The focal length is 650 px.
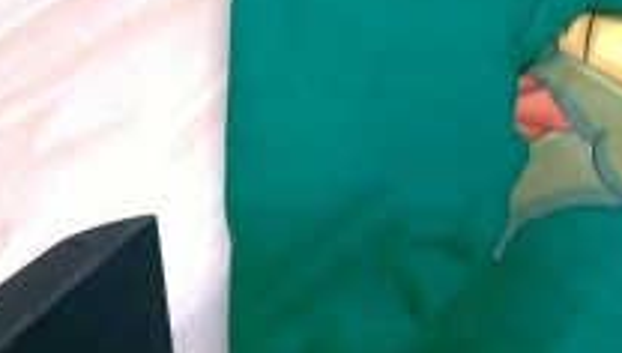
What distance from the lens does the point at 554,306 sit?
137mm

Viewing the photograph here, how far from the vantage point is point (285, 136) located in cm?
17.2

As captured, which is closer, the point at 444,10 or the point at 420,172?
the point at 420,172

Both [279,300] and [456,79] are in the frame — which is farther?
[456,79]

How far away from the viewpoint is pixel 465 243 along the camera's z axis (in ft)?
0.488

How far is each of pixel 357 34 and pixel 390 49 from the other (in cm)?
1.1

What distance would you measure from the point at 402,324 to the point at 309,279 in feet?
0.077

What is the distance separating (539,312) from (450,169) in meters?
0.043

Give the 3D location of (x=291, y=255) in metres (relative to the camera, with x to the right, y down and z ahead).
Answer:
(-0.004, 0.018, 0.153)

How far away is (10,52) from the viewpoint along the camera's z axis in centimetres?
20.5

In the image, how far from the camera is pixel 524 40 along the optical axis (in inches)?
7.05

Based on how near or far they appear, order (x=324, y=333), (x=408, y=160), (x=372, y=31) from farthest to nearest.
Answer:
(x=372, y=31), (x=408, y=160), (x=324, y=333)

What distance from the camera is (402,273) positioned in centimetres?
14.7

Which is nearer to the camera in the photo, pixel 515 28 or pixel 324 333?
pixel 324 333

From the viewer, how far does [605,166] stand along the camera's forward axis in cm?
15.8

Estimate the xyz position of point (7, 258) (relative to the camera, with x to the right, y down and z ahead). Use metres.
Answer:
(-0.070, 0.020, 0.166)

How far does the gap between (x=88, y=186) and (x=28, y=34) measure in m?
0.061

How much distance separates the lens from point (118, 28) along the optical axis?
20.5 centimetres

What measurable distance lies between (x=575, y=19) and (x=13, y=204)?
16.0cm

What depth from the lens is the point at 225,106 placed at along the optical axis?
18.3cm

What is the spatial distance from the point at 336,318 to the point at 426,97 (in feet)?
0.216

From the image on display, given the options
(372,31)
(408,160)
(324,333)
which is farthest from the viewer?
(372,31)

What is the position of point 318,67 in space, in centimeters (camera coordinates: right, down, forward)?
(0.3, -3.0, 18.3)
